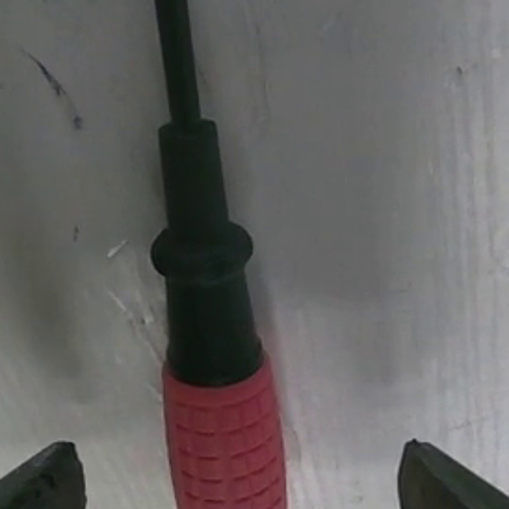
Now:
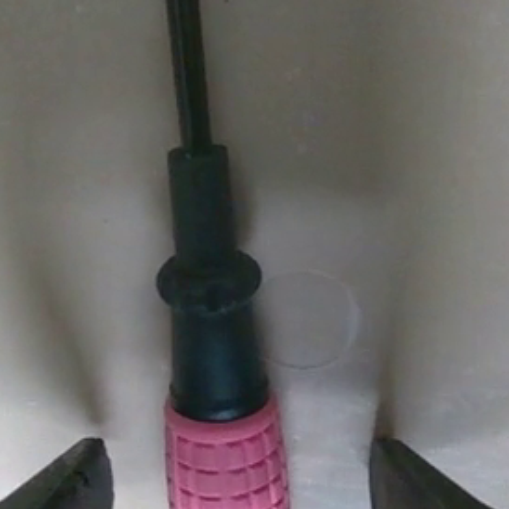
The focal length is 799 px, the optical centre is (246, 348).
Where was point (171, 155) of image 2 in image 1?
moved
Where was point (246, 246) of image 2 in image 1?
moved
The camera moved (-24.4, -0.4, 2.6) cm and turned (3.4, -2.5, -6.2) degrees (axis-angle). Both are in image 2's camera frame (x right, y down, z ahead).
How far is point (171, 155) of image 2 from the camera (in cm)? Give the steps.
Match in image 1: it moved, so can't triangulate
Estimated depth ≈ 11.7 cm
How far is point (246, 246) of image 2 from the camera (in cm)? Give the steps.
Match in image 1: it moved, so can't triangulate
Estimated depth ≈ 12.8 cm
